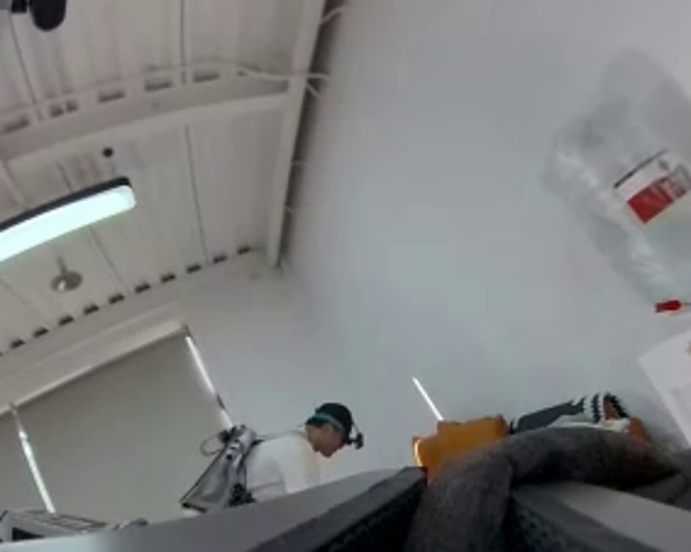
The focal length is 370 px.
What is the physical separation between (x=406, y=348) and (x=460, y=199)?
40.45 inches

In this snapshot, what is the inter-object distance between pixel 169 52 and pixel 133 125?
1.191ft

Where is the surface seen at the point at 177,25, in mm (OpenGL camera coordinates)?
(-792, 1070, -1479)

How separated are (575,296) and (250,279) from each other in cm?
283.3

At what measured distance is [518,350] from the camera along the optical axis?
1.278 metres

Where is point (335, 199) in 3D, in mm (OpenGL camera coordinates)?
(-65, 447, -2181)

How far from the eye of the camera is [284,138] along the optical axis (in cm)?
215.8

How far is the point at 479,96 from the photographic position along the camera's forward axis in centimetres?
106.7

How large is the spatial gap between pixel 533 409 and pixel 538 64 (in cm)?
126.0

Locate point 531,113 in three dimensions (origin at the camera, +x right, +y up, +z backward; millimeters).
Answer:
(510, 482, -921)

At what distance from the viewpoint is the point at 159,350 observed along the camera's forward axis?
10.119ft

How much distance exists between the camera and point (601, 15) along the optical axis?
0.637 m

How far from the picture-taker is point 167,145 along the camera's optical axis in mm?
2033

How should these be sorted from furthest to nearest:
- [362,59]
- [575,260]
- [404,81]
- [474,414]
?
[474,414] > [362,59] > [404,81] > [575,260]

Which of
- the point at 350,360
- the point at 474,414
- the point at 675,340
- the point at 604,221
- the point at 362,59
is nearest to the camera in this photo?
the point at 675,340

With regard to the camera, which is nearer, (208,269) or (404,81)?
(404,81)

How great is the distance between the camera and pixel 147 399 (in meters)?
2.892

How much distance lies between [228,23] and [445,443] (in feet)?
7.371

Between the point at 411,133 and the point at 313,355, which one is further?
the point at 313,355

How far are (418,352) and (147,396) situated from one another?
7.472 ft

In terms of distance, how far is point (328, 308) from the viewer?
2.901 m

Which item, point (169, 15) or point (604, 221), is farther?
point (169, 15)

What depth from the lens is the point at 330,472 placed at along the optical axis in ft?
8.625
